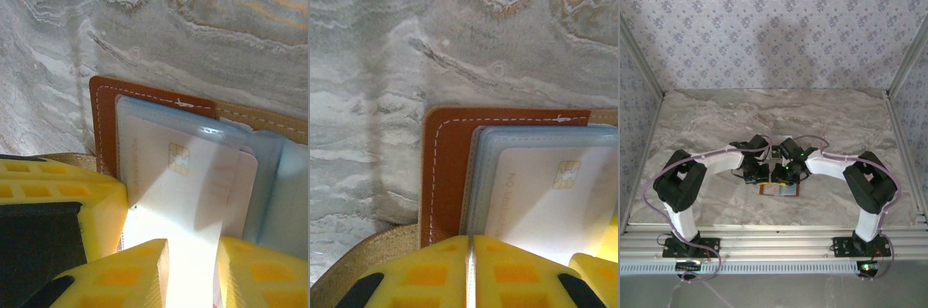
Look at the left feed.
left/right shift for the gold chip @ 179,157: left 0.2 in
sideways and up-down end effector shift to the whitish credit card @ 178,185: left 0.2 in, then up 0.8 in
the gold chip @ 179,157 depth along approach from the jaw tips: 0.4 in
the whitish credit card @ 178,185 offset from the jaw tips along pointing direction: 0.4 in
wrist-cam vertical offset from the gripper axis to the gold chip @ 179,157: up 1.3 in
